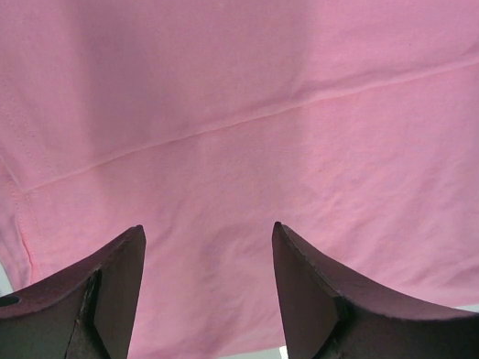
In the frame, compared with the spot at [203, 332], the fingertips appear higher.
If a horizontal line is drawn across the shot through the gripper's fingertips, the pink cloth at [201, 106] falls above it.
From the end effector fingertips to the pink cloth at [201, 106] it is 7.7 centimeters.
